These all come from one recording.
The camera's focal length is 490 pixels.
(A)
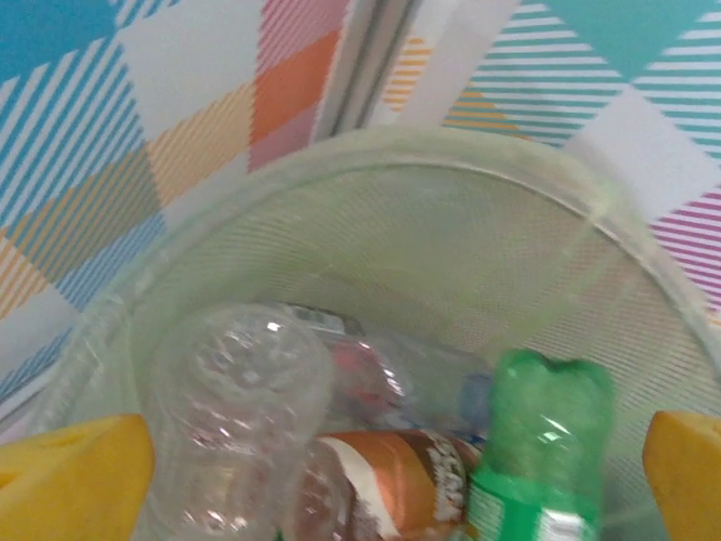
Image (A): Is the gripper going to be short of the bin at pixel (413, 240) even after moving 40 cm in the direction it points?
No.

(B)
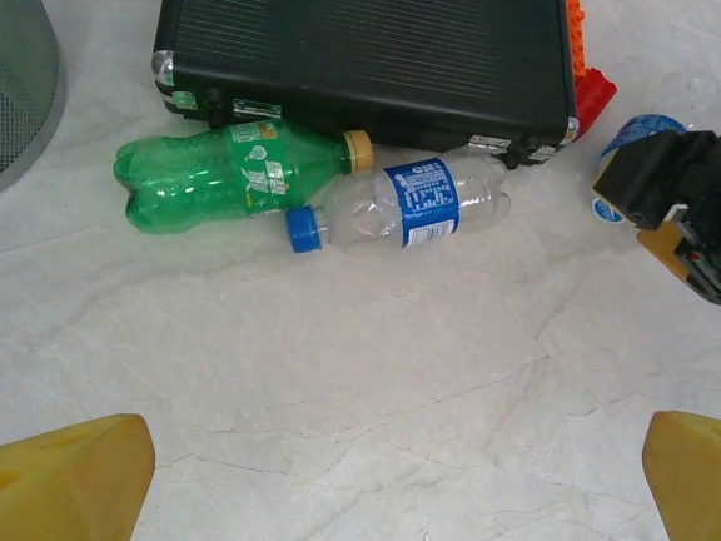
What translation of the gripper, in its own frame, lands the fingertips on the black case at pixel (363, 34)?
2.1 cm left, then 6.1 cm up, then 30.2 cm forward.

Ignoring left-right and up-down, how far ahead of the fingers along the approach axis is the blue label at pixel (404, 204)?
Approx. 23.5 cm.

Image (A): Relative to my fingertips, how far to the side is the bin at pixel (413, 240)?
1.0 cm right.

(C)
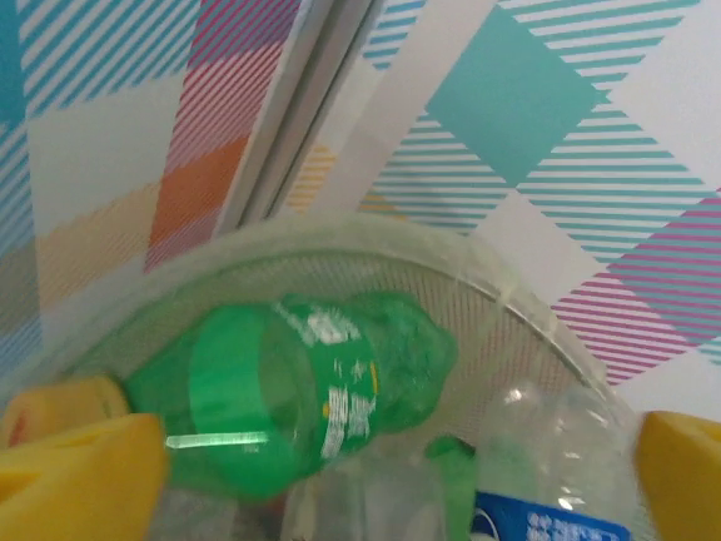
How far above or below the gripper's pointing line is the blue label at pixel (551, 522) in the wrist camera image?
8.6 cm down.

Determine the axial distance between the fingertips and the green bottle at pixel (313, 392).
Approx. 4.6 cm.

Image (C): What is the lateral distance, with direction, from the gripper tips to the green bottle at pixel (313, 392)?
2.5 cm left.

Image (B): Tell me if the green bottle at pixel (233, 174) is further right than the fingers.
No.

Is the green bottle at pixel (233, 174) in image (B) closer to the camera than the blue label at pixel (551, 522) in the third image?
No.

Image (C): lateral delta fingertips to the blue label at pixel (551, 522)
5.4 cm right.

